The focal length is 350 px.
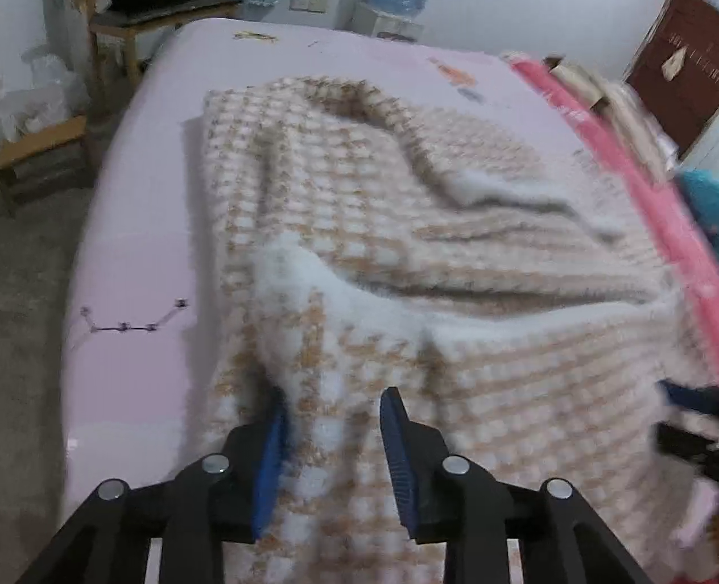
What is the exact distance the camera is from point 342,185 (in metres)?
0.169

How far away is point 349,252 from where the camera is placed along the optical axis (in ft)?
0.448

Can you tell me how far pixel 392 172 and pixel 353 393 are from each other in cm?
12.7

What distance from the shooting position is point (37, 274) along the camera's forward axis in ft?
1.744

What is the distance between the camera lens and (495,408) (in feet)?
0.442

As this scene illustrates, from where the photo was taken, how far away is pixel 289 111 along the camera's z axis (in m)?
0.194

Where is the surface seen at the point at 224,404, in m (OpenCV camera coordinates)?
(-0.044, 0.037, 0.105)

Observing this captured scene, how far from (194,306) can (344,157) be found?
110 millimetres

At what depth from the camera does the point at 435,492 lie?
2.75 inches

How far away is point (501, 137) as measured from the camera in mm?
234

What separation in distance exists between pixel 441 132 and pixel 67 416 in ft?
0.877

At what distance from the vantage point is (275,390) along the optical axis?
10.5 centimetres

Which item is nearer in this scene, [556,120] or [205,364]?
[205,364]

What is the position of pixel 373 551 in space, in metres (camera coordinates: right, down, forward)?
(0.007, 0.086, 0.093)

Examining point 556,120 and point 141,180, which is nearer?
point 141,180

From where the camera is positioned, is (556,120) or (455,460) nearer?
(455,460)

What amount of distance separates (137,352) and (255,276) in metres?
0.064
